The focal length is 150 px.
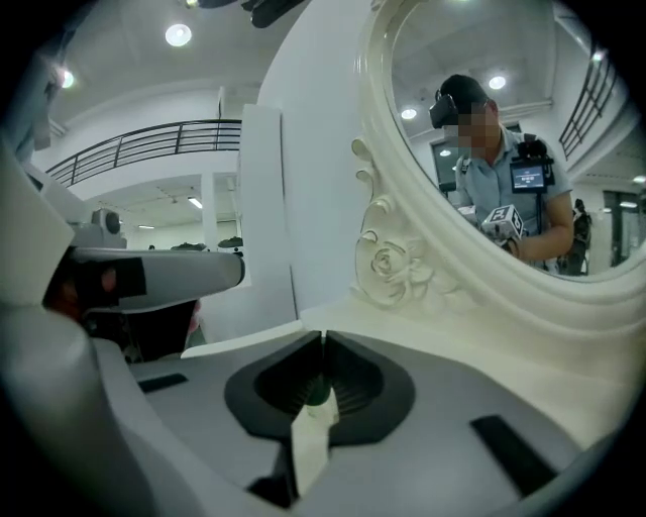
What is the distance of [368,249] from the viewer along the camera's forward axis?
0.271 m

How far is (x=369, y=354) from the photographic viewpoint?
7.1 cm

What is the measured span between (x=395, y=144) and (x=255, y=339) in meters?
0.474

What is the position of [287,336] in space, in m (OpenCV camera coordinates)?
(-0.064, 0.143, 0.249)

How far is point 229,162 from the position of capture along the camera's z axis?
7.649ft

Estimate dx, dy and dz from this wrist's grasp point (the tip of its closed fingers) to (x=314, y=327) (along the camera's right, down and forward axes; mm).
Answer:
(-7, 64, 130)

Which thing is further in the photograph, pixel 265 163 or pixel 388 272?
pixel 265 163

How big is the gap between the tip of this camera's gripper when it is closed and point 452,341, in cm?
19.4

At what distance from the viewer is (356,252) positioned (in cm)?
29.8

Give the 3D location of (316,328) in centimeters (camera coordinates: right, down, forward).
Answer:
(-1.1, 11.7, 23.3)

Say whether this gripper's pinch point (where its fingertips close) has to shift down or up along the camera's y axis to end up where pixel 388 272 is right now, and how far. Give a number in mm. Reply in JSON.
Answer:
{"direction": "up", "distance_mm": 28}

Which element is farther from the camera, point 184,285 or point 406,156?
point 406,156

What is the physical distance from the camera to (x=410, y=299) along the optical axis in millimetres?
212

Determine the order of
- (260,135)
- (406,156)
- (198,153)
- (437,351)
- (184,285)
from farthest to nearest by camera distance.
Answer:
(198,153) > (260,135) > (406,156) > (437,351) > (184,285)

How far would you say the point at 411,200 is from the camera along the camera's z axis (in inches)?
7.18

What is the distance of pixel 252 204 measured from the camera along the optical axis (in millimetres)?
801

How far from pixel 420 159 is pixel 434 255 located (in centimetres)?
14.9

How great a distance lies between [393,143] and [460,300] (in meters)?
0.240

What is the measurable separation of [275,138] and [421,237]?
40.57 inches

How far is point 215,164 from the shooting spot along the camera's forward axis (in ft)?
7.256

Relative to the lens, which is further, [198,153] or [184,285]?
[198,153]

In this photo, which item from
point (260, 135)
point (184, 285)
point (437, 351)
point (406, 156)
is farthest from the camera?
point (260, 135)

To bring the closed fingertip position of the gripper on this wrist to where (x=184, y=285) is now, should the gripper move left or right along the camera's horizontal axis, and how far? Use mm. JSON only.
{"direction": "left", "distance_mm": 59}

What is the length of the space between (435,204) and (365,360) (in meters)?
0.187

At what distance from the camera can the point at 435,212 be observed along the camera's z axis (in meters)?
0.157

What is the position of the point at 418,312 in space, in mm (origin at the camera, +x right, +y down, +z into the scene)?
(145, 86, 202)

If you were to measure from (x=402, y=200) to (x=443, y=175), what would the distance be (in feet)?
0.243
